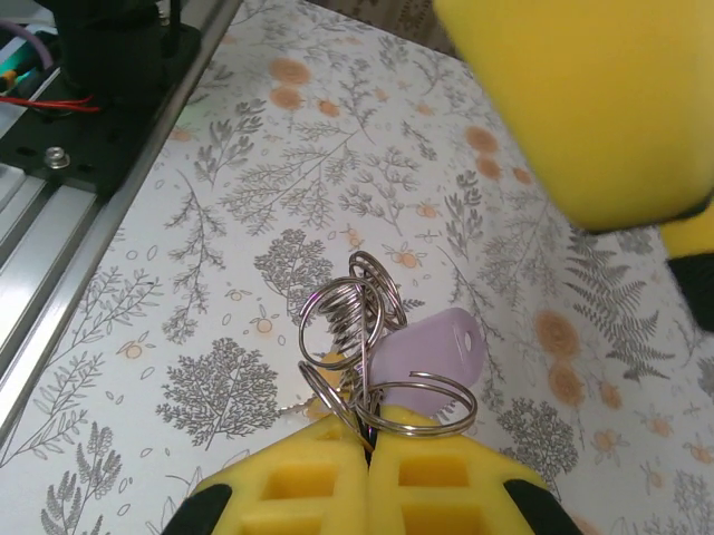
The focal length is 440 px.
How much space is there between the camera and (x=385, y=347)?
0.106 metres

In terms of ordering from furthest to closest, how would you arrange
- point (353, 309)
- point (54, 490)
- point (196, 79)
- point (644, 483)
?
1. point (196, 79)
2. point (644, 483)
3. point (54, 490)
4. point (353, 309)

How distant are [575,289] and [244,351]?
27.9 cm

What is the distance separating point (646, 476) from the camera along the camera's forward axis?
293mm

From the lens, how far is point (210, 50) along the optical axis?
0.389m

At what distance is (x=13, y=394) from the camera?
0.206 m

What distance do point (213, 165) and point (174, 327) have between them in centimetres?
13.0

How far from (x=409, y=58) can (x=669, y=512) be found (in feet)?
1.552

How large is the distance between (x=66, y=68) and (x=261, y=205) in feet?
0.505

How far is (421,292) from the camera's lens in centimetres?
31.6

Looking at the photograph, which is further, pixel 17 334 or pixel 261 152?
pixel 261 152

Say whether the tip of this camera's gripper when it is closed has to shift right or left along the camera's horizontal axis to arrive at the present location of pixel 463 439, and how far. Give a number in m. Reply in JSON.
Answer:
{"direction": "right", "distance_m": 0.017}

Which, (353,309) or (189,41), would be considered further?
(189,41)

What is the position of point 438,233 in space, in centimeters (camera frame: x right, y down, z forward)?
(6.4, -2.7, 35.5)

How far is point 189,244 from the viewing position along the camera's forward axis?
27.8 centimetres

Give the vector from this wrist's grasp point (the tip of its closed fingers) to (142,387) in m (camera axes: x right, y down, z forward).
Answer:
(-0.115, 0.027, 0.132)

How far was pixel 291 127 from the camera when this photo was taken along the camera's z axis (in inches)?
14.46

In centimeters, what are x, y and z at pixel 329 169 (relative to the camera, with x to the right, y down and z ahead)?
(-2.5, -7.9, 35.4)

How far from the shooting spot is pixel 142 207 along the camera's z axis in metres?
0.281

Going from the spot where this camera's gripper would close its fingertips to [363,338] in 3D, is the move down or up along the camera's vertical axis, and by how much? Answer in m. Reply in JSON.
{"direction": "up", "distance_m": 0.019}

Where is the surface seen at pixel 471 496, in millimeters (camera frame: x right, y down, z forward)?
(15, 32, 60)

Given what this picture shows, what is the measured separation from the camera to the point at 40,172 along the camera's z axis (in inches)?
10.47

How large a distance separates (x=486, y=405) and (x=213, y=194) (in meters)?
0.235

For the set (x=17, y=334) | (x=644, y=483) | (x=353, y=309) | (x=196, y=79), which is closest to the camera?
(x=353, y=309)

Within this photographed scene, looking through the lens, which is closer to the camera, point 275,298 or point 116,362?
point 116,362

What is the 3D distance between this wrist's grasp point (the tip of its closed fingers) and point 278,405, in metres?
0.161

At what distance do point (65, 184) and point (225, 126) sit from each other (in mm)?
122
